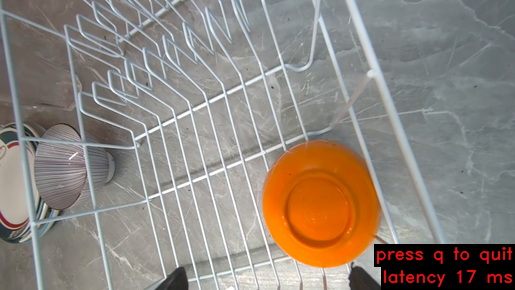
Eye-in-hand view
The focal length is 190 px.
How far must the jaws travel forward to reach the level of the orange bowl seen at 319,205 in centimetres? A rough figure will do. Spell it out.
Six centimetres.
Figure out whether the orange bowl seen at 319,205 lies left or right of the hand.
Right.
